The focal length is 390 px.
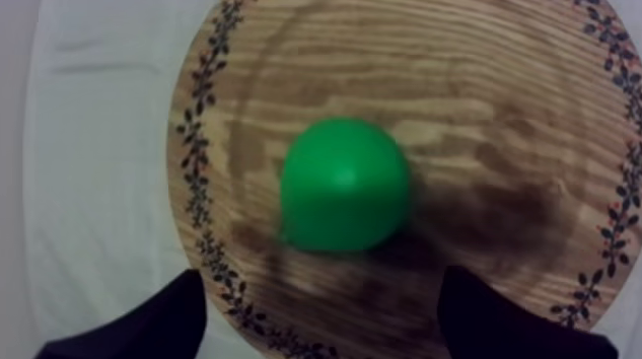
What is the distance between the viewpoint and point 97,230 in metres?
0.341

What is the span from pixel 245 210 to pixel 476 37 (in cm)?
19.7

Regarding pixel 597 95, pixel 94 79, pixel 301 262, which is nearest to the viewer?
pixel 597 95

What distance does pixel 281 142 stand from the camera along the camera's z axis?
26.6 cm

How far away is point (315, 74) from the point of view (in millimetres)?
256

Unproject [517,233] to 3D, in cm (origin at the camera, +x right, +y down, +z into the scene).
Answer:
(12.4, 3.4, 22.3)

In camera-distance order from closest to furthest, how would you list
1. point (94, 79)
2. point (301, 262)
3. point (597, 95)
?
1. point (597, 95)
2. point (301, 262)
3. point (94, 79)

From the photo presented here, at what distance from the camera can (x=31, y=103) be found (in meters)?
0.339

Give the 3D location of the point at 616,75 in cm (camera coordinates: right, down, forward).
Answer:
(19.0, -6.7, 19.3)

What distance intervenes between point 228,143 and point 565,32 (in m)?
0.246

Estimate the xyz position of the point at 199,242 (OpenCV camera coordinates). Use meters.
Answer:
(-0.095, 0.049, 0.293)

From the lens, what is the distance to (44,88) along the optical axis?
0.340 meters

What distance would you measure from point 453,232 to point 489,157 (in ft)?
0.171

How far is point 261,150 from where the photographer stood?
0.272 m

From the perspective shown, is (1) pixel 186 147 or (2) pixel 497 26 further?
(1) pixel 186 147

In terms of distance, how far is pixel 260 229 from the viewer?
0.905 feet

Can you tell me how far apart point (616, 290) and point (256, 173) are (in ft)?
0.874

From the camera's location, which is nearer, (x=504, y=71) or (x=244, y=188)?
(x=504, y=71)

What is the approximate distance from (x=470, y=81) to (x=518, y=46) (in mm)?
41

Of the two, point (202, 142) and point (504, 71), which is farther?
point (202, 142)

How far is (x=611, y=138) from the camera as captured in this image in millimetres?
198

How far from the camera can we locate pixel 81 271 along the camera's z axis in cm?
35.9
